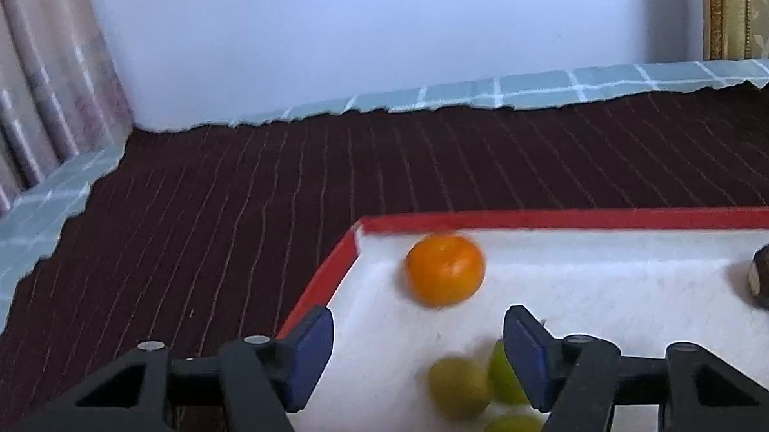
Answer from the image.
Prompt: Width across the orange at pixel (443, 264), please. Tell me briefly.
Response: The orange at pixel (443, 264): about 43 millimeters.

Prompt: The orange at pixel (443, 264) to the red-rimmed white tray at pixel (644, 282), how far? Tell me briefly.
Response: approx 114 millimeters

